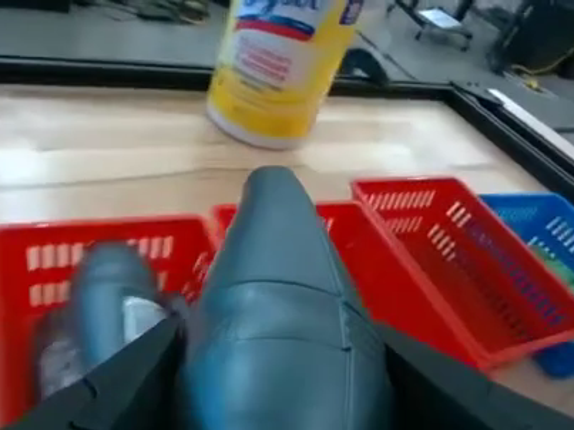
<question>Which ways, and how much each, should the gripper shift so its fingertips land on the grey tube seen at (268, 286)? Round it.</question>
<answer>0 centimetres to the left, then 2 centimetres up, then 2 centimetres back</answer>
